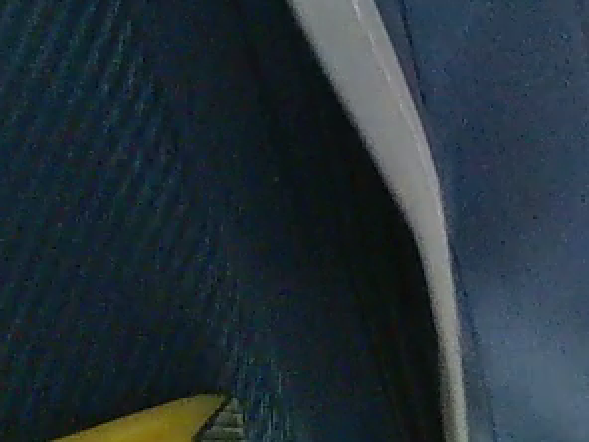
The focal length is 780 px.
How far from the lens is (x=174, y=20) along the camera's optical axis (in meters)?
0.085

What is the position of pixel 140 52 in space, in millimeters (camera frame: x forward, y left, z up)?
(85, 16, 18)

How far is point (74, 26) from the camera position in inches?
3.28

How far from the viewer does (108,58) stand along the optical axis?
8.5cm

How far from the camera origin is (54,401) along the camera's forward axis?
0.297ft

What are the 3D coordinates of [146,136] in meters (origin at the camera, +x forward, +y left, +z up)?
(0.087, 0.015, 0.009)

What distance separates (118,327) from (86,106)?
0.024 metres

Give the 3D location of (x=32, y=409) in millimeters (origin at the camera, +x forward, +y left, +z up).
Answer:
(90, 27, -19)

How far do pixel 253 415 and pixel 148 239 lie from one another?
0.95 inches

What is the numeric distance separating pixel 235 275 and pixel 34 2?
35 mm

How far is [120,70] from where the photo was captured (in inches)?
3.35

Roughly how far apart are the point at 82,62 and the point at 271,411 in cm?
4.4

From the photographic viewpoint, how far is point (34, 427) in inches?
3.57

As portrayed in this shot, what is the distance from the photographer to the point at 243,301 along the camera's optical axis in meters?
0.092

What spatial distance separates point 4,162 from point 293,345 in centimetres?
3.7

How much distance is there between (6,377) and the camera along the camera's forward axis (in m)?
0.089

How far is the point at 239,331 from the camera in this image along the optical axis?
3.66 inches
